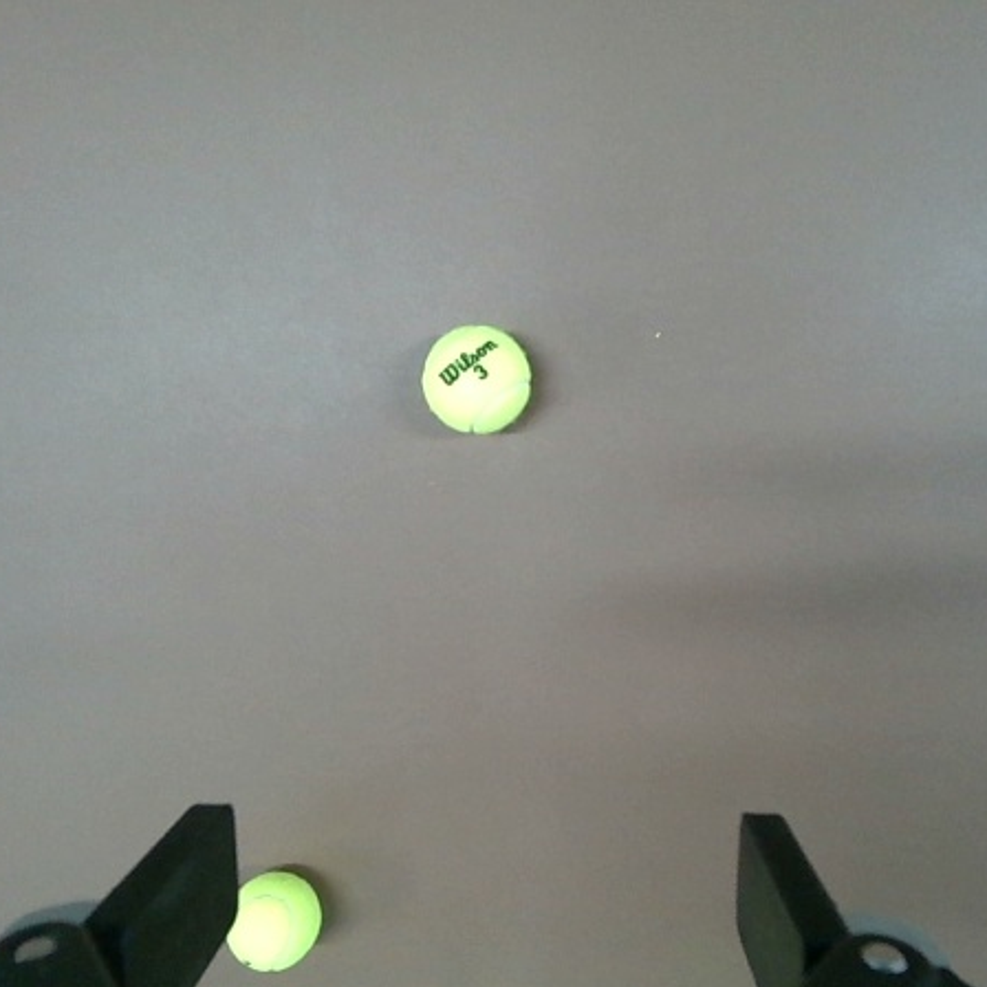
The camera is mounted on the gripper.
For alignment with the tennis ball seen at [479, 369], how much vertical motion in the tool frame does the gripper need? 133 mm up.
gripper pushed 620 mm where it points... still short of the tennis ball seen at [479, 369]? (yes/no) No.
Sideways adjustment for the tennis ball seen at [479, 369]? 29 mm left.
